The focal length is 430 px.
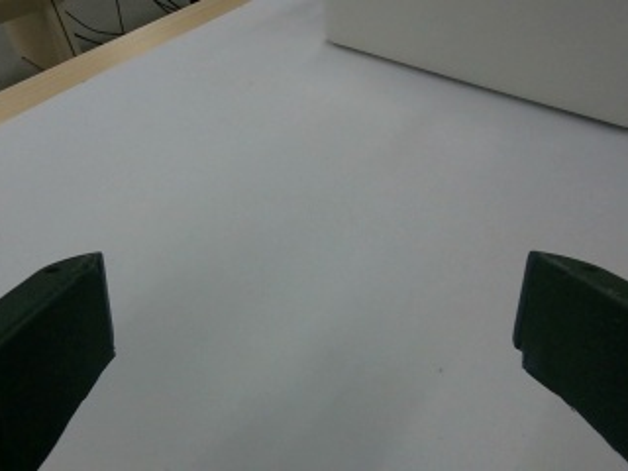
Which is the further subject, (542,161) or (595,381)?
(542,161)

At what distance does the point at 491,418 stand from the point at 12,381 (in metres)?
0.176

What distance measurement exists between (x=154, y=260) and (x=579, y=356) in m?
0.201

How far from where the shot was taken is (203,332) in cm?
20.1

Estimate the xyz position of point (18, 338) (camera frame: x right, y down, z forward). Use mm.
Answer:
(-45, 16, 61)

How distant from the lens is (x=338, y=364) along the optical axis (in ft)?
0.635

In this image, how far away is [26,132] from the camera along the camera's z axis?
30.5 centimetres

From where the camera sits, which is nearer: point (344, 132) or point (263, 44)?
point (344, 132)

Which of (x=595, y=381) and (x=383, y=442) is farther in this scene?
(x=383, y=442)

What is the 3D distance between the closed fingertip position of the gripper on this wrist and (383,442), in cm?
9.9

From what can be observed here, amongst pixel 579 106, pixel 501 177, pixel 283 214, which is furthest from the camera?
pixel 579 106

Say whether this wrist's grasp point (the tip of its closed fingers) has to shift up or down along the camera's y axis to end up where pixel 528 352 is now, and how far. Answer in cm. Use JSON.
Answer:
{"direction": "down", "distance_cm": 1.8}

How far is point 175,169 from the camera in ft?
0.919

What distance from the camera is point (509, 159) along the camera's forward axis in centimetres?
29.0

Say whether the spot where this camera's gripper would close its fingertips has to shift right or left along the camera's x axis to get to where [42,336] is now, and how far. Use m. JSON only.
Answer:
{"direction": "left", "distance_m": 0.045}

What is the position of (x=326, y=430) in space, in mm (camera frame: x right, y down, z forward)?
(5, 80, 174)

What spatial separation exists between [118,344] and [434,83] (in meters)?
0.303

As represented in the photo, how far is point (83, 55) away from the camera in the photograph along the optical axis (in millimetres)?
430

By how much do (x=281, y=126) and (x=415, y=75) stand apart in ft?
0.422

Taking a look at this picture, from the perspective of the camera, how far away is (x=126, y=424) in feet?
0.560

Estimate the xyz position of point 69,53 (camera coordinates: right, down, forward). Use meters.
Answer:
(-0.933, -0.694, 1.543)

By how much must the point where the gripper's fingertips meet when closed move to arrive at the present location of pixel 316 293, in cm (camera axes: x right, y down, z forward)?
(0.1, 2.2, 10.4)

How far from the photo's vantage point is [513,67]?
0.313 m

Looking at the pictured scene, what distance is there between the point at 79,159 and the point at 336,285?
203mm

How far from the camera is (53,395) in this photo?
69mm

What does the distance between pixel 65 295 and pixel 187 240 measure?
0.168 metres

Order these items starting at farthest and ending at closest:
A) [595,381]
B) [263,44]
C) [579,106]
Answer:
[263,44], [579,106], [595,381]
